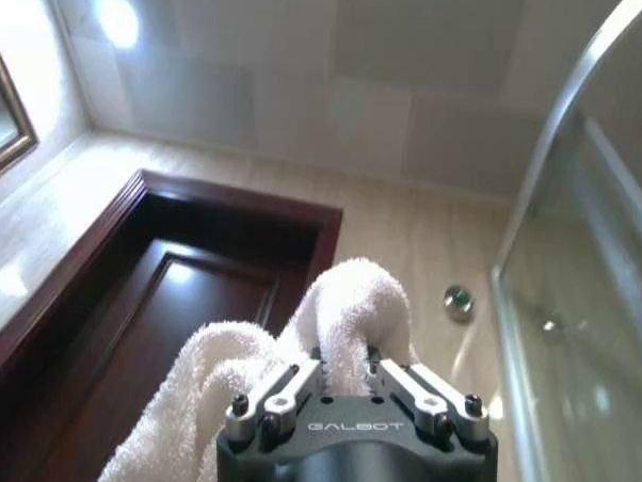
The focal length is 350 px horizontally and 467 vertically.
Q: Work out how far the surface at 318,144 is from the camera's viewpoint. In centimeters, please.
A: 144cm
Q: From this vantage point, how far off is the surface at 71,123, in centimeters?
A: 150cm
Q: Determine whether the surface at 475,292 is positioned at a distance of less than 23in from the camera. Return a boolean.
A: False
